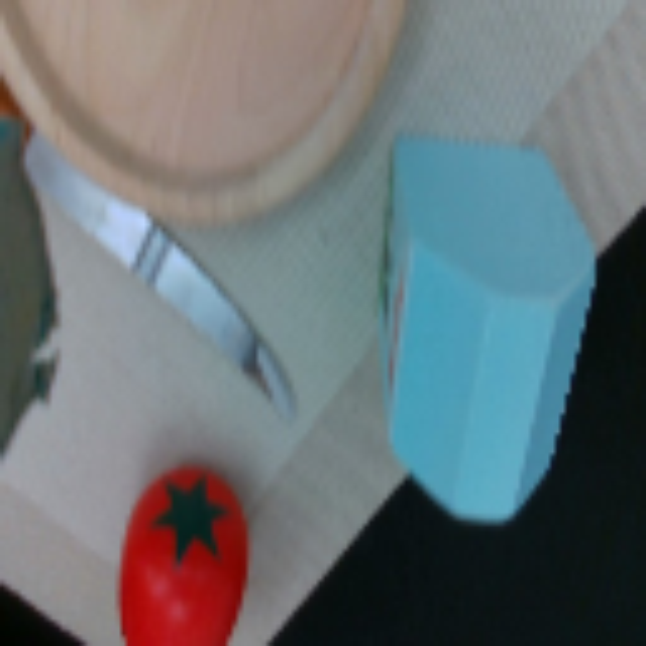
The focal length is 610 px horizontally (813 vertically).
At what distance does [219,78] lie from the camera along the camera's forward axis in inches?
6.89

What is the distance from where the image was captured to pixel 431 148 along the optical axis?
0.18 metres

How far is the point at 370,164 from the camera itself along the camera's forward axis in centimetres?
19.0

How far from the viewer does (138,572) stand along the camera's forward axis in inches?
8.36

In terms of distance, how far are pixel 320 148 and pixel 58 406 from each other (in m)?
0.12

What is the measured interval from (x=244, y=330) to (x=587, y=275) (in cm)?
11.1

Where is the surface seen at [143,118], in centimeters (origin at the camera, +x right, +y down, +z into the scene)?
(-5.2, -4.6, 18.0)

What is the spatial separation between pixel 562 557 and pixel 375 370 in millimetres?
100

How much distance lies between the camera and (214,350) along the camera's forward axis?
0.710 feet

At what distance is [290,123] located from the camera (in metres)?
0.17

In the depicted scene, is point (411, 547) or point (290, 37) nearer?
point (290, 37)

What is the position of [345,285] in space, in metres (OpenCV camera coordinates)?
(0.008, -0.011, 0.205)

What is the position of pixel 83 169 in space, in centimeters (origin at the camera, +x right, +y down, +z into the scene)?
(-6.9, -3.5, 17.8)

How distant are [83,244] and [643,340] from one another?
0.622 ft

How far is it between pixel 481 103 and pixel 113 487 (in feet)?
0.56

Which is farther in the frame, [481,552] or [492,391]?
[481,552]

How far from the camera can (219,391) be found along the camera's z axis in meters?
0.22

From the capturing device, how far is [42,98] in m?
0.17

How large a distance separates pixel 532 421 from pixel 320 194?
0.08 meters

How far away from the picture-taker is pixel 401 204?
0.16 metres
